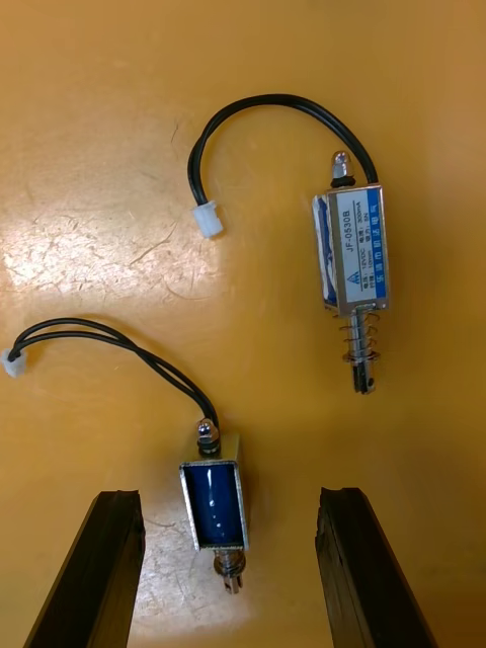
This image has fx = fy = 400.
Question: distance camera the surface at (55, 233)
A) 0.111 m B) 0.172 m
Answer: A)

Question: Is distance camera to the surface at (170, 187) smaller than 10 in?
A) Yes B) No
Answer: A)

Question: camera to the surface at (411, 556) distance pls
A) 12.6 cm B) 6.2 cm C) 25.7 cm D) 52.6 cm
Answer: A)

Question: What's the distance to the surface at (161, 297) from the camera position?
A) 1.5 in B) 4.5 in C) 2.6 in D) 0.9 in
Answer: B)

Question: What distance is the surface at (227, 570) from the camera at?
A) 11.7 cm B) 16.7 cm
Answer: A)

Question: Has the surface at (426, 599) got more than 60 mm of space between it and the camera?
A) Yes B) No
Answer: A)

